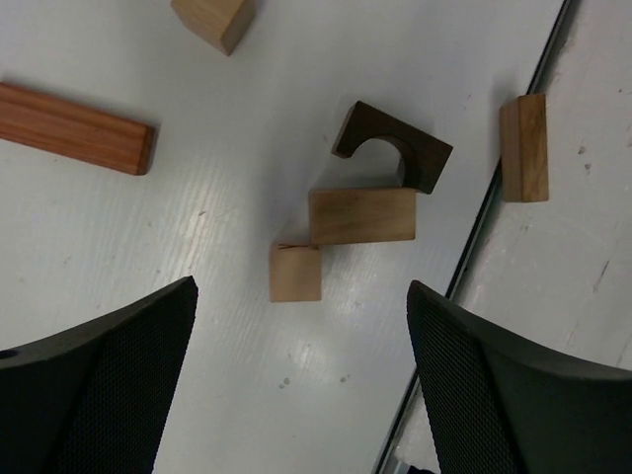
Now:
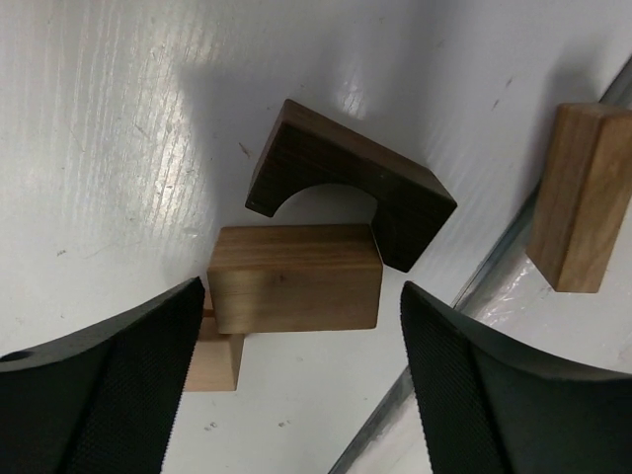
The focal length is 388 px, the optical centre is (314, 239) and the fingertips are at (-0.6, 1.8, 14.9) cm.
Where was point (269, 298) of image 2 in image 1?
[348, 214]
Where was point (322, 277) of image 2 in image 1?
[380, 198]
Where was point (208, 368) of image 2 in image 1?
[304, 274]
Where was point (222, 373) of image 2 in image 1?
[314, 278]
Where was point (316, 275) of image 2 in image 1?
[376, 195]
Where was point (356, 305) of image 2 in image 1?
[402, 219]
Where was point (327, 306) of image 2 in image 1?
[384, 220]
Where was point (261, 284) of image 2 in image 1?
[343, 203]
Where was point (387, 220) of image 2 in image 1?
[414, 158]
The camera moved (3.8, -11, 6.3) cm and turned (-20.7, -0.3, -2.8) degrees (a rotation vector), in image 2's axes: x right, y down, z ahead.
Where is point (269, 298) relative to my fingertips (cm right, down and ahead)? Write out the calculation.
Same point in image 1: (348, 214)
Lens distortion: small
Corrected for the turn = (348, 214) rotated by (20.7, 0.3, 2.8) degrees = (358, 65)
Parallax in y = 65 − 298 = -233 px
Pixels from centre = 65 − 239 = -174 px
Depth = (focal length × move down − pixels from centre × move ahead) ÷ parallax = (388 × (-11) − (-174) × 6.3) ÷ (-233) = (-4268 − (-1096.2)) ÷ (-233) = -3171.8 ÷ (-233) = 13.6 cm
Right of the camera = (x − centre x) × depth ÷ focal length = (269 − 314) × 13.6 ÷ 388 = -1.6 cm
Down from the camera = (y − centre y) × depth ÷ focal length = (298 − 239) × 13.6 ÷ 388 = 2.1 cm
Offset = (right, down, depth) − fingertips = (-1.6, 2.1, 13.6) − (-0.6, 1.8, 14.9) = (-1.0, 0.3, -1.3) cm
If I closed now, would that point be between the fingertips? yes
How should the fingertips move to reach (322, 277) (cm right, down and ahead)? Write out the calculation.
Same point in image 1: (380, 198)
Lens distortion: small
Corrected for the turn = (380, 198) rotated by (20.7, 0.3, 2.8) degrees = (395, 47)
Parallax in y = 47 − 277 = -230 px
Pixels from centre = 47 − 239 = -192 px
Depth = (focal length × move down − pixels from centre × move ahead) ÷ parallax = (388 × (-11) − (-192) × 6.3) ÷ (-230) = (-4268 − (-1209.6)) ÷ (-230) = -3058.4 ÷ (-230) = 13.3 cm
Right of the camera = (x − centre x) × depth ÷ focal length = (322 − 314) × 13.3 ÷ 388 = 0.3 cm
Down from the camera = (y − centre y) × depth ÷ focal length = (277 − 239) × 13.3 ÷ 388 = 1.3 cm
Offset = (right, down, depth) − fingertips = (0.3, 1.3, 13.3) − (-0.6, 1.8, 14.9) = (0.9, -0.5, -1.6) cm
If I closed now, would that point be between the fingertips? maybe
